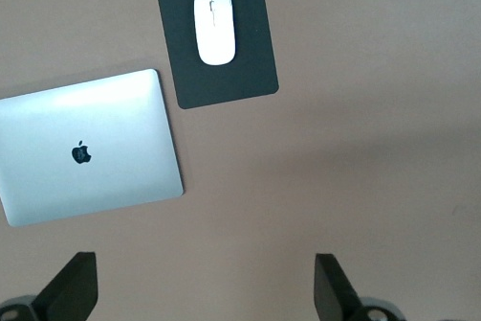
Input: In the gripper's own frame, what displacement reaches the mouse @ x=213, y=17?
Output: 0.5 inches to the left, 7.8 inches up, 15.9 inches forward
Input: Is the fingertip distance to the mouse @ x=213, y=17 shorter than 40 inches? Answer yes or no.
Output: yes
